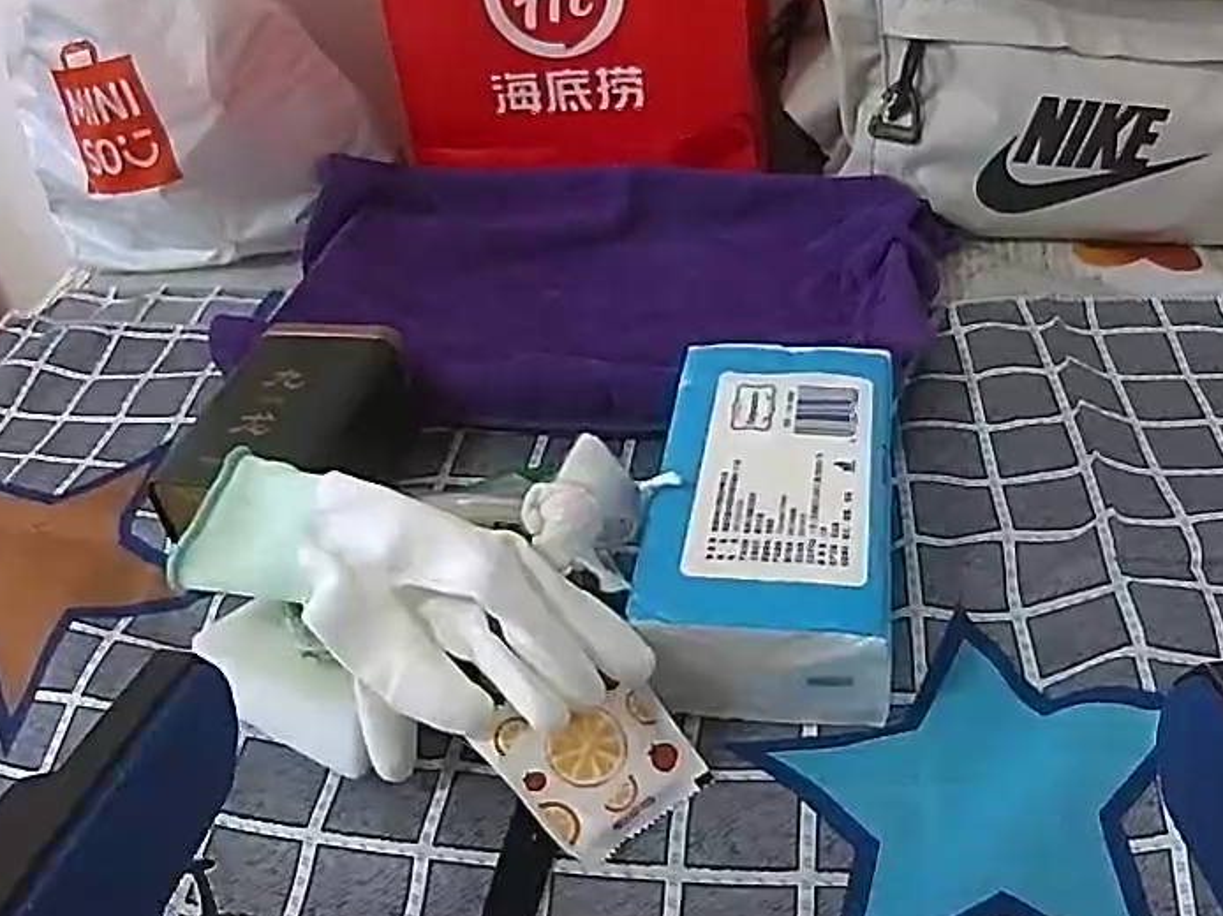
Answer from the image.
the nike pouch seen at (1044, 94) camera depth: 60.3 centimetres
the blue tissue pack seen at (760, 596) width estimate: 9.1 centimetres
